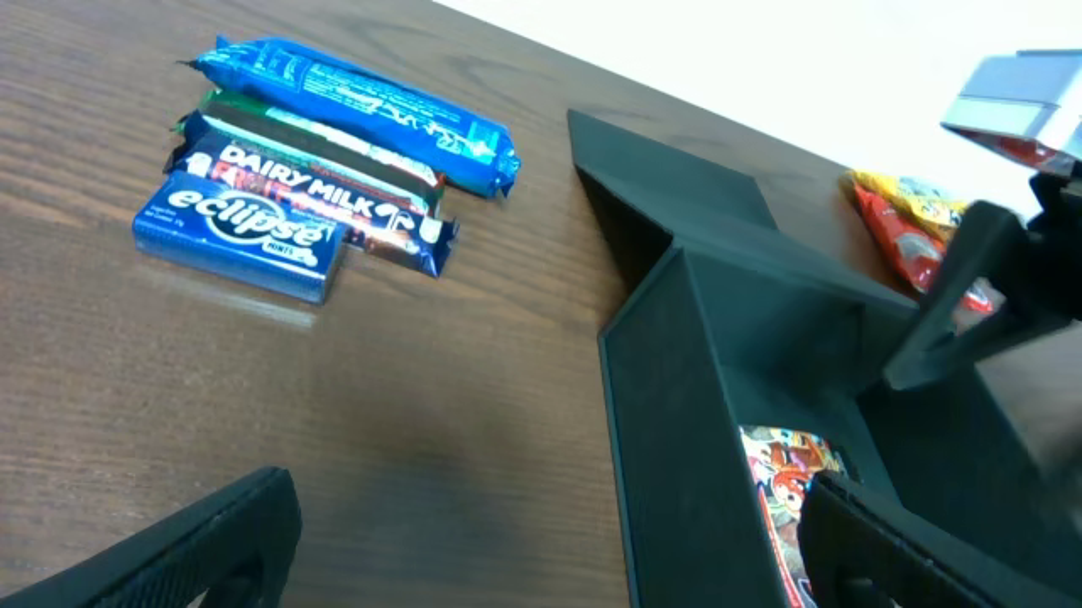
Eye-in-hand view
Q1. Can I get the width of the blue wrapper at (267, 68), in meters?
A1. About 0.037 meters

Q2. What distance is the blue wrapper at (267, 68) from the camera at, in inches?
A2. About 11.4 inches

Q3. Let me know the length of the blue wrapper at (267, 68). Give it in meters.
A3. About 0.171 meters

